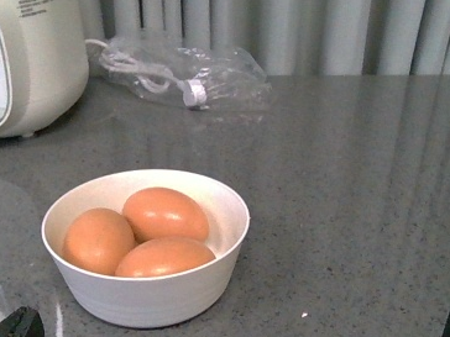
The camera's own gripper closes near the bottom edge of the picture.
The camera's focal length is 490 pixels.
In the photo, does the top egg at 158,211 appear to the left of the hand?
yes
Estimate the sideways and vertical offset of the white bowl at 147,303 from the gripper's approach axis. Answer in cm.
3.2 cm left, 9.5 cm down
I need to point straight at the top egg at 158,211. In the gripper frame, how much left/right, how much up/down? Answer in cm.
3.0 cm left, 8.1 cm down
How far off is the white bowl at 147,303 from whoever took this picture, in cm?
roughly 24.9 cm
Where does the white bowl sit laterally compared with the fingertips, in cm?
3.2 cm left
